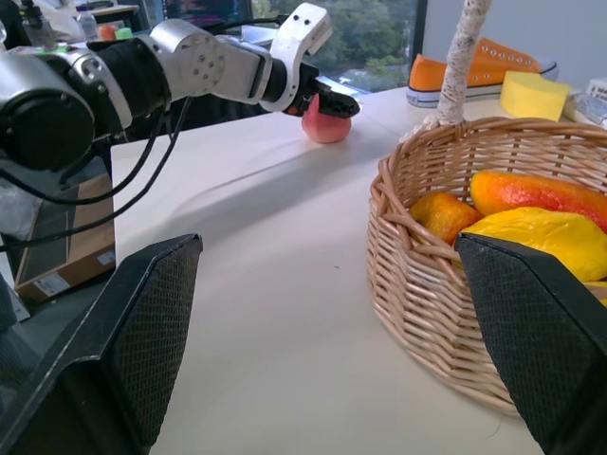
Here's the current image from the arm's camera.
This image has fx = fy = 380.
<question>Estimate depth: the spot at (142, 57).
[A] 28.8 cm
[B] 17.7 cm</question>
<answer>A</answer>
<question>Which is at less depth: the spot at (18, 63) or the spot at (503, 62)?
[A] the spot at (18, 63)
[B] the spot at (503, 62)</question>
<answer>A</answer>
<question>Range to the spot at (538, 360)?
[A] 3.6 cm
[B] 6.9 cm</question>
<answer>B</answer>
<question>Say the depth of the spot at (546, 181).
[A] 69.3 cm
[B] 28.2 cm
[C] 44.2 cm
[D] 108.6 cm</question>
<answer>B</answer>
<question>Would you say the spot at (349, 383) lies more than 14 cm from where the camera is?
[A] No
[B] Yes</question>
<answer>B</answer>
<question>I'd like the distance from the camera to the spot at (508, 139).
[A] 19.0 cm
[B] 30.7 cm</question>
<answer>B</answer>
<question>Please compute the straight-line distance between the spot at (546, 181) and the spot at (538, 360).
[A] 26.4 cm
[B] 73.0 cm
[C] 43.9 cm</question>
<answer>A</answer>
